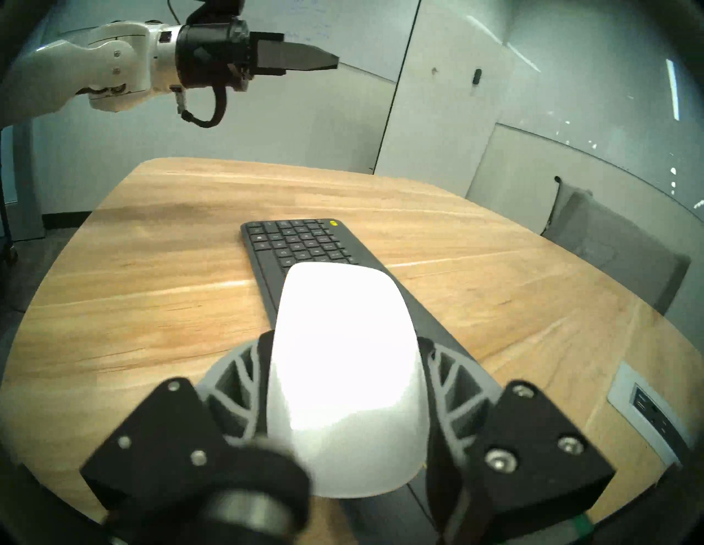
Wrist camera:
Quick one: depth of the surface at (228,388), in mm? 84 millimetres.
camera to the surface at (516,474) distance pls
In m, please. 0.045 metres.
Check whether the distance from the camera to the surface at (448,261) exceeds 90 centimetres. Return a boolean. False
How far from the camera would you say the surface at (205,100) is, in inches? 56.7 inches.
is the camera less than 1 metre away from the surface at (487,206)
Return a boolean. False
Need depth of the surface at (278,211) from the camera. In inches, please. 16.4 inches.
